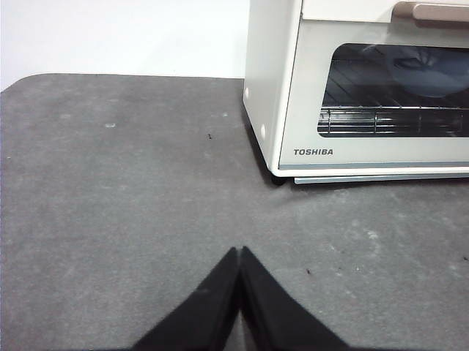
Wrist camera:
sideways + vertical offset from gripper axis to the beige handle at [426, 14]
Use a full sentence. The sideways and vertical offset from the gripper's axis to the beige handle at [426, 14] is 5.3 inches to the right and 3.8 inches up.
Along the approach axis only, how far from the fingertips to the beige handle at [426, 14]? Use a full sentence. Moving straight along its axis, the tool tip reaches the level of the beige handle at [426, 14] after 6.5 inches.
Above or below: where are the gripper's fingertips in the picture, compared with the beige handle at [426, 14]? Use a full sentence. In the picture, the gripper's fingertips are below the beige handle at [426, 14].
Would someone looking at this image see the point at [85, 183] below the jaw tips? No.
